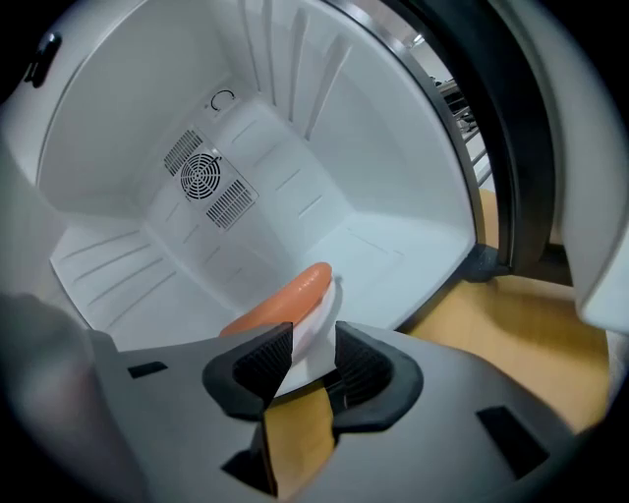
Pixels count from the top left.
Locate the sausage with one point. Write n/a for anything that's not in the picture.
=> (280, 300)
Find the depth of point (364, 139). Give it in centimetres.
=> 11.7
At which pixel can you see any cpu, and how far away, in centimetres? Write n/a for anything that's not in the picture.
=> n/a
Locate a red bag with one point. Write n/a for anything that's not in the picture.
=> n/a
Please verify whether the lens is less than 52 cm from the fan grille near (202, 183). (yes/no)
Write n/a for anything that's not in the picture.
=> Yes.
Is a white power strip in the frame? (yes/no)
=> No.
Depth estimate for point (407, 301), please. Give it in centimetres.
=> 10.0
